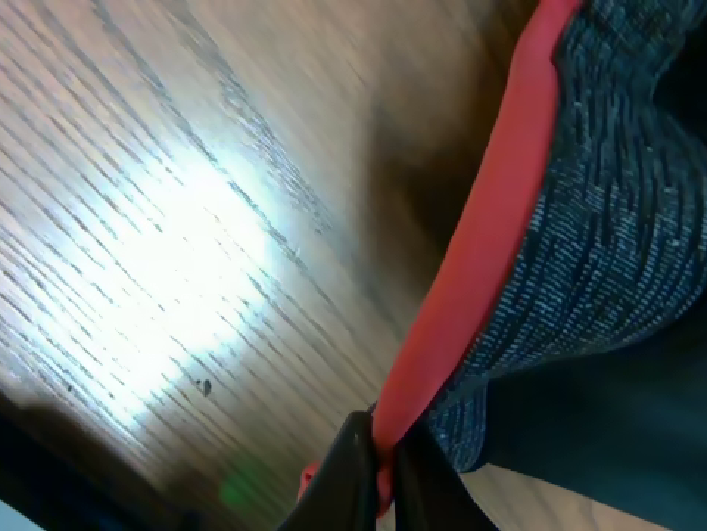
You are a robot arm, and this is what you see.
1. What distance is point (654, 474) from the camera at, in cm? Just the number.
17.5
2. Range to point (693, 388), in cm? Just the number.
16.3
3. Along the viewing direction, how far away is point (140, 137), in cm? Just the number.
15.2
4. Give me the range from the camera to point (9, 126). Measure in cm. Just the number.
15.0
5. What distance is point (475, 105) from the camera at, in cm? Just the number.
15.1
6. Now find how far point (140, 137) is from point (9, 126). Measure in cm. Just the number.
3.8
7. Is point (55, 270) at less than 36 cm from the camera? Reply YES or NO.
YES
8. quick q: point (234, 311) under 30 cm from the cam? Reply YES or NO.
YES
